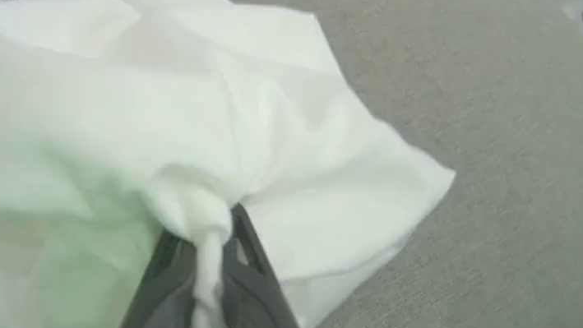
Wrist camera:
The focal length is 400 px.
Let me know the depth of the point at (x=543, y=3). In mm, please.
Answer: 501
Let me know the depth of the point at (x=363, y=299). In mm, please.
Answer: 227
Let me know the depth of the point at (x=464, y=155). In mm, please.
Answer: 312
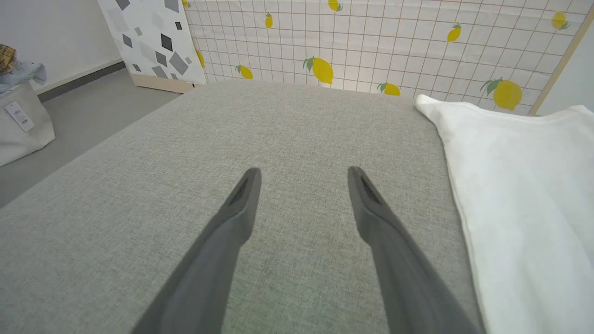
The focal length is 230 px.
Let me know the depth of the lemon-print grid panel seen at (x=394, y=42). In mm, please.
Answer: 721
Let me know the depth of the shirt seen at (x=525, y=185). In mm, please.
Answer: 180
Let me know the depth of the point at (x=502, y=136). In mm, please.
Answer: 235
